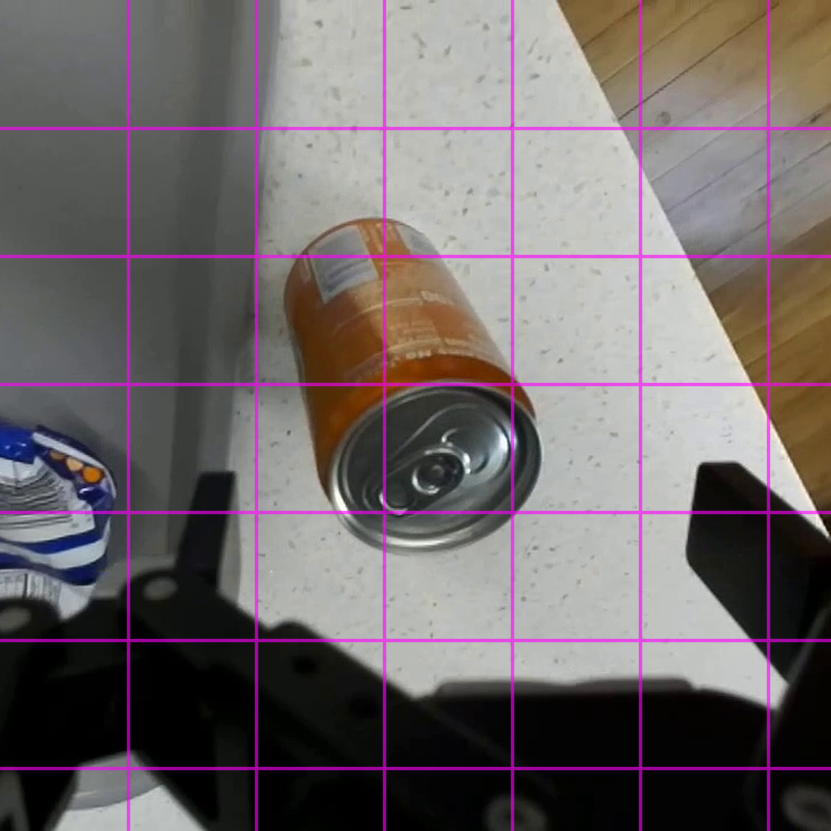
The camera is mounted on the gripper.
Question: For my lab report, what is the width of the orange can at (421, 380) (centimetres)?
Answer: 5.1 cm wide.

